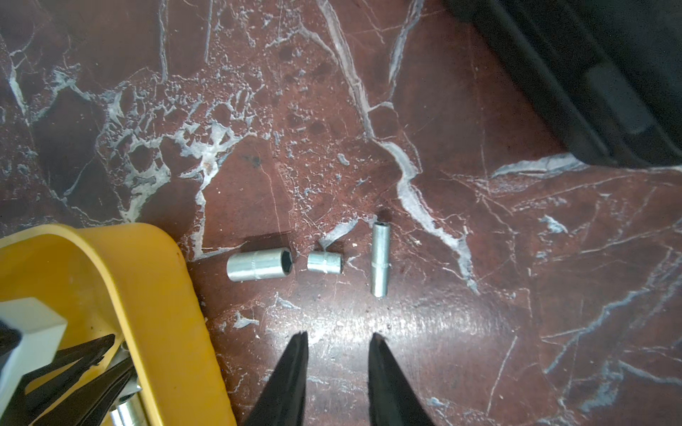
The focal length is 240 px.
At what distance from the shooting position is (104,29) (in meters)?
0.20

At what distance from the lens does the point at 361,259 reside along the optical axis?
6.94 inches

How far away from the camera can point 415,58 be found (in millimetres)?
150

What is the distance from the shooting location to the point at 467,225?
0.513 feet

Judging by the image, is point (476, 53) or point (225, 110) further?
point (225, 110)

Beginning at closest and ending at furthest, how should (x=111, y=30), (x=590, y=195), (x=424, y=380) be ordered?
(x=590, y=195), (x=424, y=380), (x=111, y=30)

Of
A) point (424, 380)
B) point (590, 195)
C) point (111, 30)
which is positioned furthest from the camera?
point (111, 30)

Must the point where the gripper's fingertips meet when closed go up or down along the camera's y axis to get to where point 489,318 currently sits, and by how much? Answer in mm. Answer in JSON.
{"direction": "down", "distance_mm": 18}

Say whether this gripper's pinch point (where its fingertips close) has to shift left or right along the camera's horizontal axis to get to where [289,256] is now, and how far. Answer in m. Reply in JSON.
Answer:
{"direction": "left", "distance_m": 0.036}

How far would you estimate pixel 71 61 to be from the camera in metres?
0.21

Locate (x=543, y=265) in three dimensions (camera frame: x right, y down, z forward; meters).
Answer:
(0.130, 0.033, 0.150)

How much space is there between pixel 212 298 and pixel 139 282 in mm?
63

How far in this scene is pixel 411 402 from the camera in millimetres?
62

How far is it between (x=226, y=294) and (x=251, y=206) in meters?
0.08

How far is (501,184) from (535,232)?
0.113 ft

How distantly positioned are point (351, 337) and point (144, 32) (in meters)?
0.28

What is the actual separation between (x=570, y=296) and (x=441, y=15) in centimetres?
17.9

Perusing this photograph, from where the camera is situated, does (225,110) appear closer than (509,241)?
No

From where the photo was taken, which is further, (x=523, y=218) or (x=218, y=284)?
(x=218, y=284)

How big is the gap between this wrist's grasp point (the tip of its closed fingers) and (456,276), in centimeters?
10.6

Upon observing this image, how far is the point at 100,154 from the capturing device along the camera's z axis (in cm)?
21.9

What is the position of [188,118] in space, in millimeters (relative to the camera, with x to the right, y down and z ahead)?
(-118, -68, 193)

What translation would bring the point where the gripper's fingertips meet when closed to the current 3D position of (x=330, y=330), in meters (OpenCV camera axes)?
(-0.004, 0.039, 0.094)

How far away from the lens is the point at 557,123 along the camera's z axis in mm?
124

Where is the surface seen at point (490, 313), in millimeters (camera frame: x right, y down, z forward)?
(104, 65, 161)

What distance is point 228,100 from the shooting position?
0.18m

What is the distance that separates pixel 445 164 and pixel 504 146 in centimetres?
3.4
